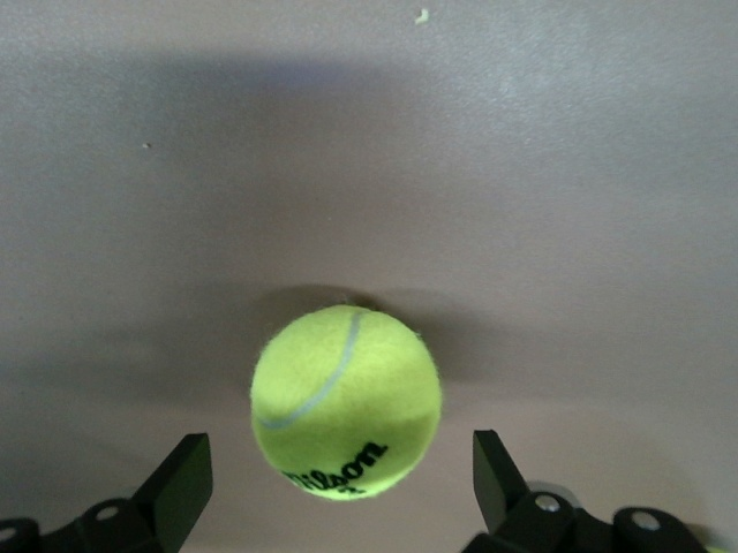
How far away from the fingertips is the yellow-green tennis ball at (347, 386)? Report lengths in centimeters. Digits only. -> 3.4
